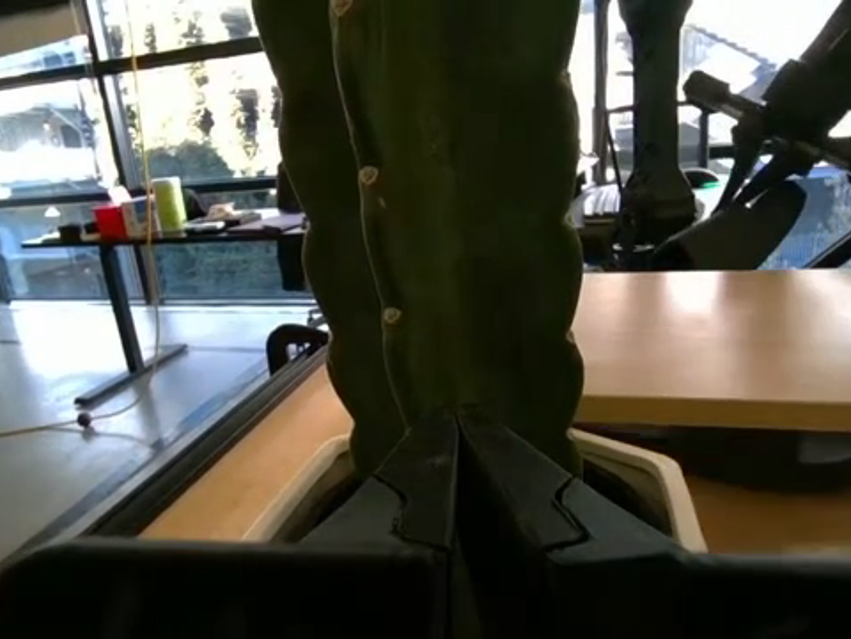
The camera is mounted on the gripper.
[INFO] sideways alignment to the cactus at 429,132: left 0.3 centimetres
[INFO] fingertips to the cactus at 429,132 along approach axis: 1.6 centimetres
[INFO] fingers-to-cactus at 429,132 vertical offset, gripper frame: up 5.3 centimetres
